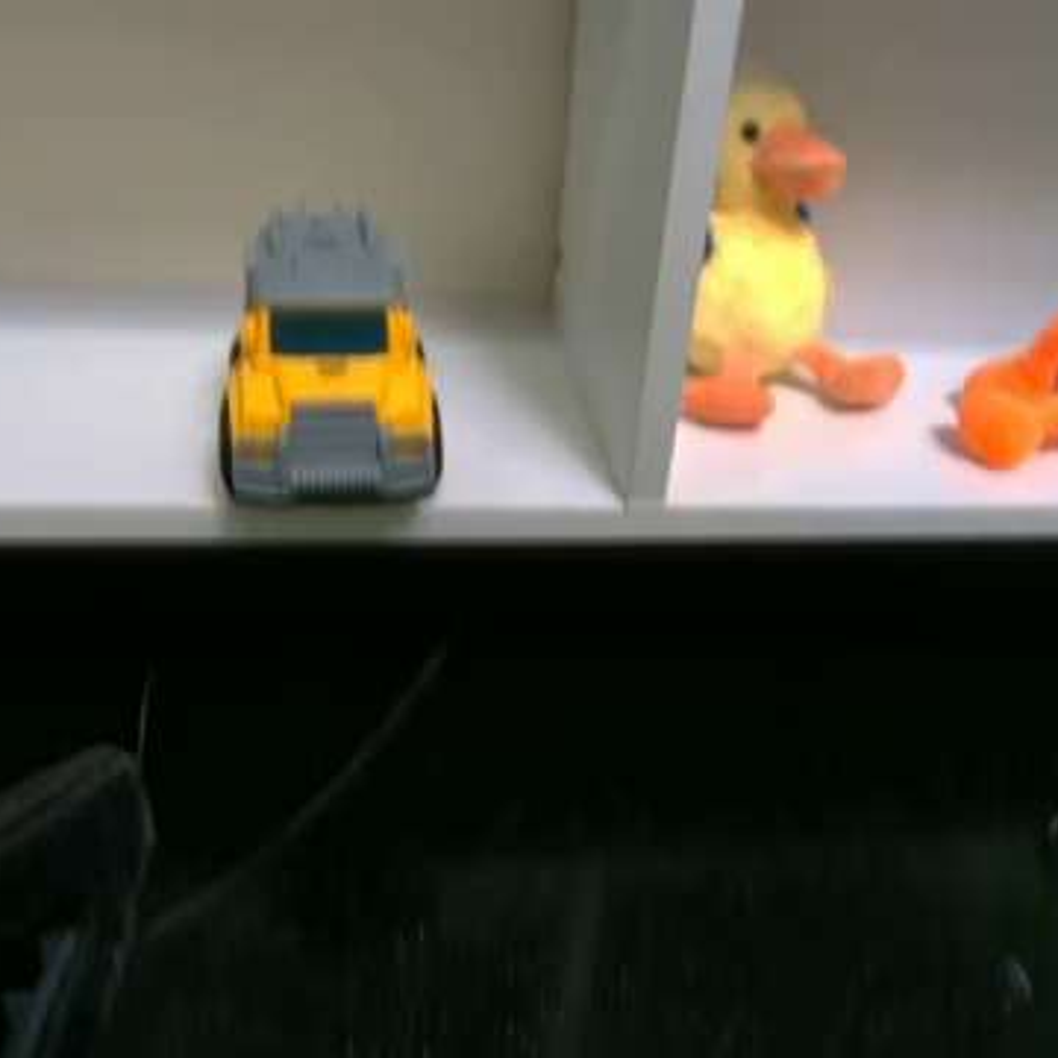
Query: Pushing the yellow plush duck at pixel x=771, y=263 from its left side in the image, would it travel toward the edge or the middle of the photo?
Result: The edge
Query: Taking max over x of the image's centre point and the yellow toy truck at pixel x=330, y=392, which would be picked, the object or the centre?
Result: The centre
Query: If x increases rightward in the image, is the image x of the yellow toy truck at pixel x=330, y=392 minus the image x of the yellow plush duck at pixel x=771, y=263 negative or positive?
Result: Negative
